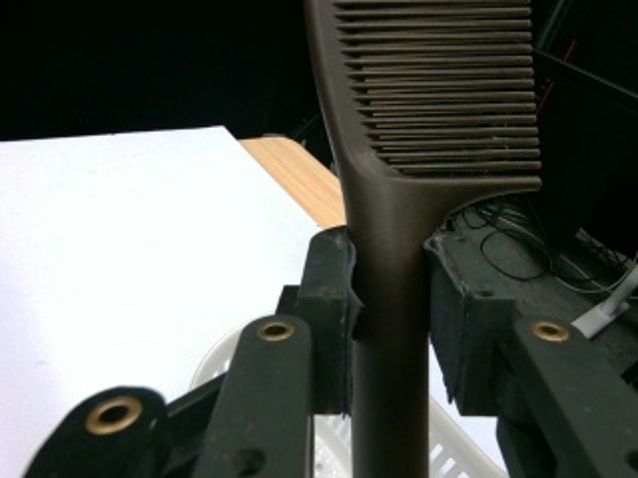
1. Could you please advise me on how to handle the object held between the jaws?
Grip it firmly by its smooth handle and avoid pressing on the thin teeth so they don't bend or snap.
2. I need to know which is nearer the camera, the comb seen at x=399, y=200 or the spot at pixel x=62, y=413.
the comb seen at x=399, y=200
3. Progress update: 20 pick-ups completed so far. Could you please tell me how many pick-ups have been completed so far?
20 pick-ups.
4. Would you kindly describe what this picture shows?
A black gripper holds a dark brown comb by its handle above a white slotted basket, with a white surface to the left and cables on the floor in the background.
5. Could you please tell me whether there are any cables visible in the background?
Yes, there are.
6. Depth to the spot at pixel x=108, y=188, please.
38.5 centimeters
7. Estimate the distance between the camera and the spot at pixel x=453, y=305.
7.8 centimeters
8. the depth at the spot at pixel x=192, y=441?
6.8 centimeters
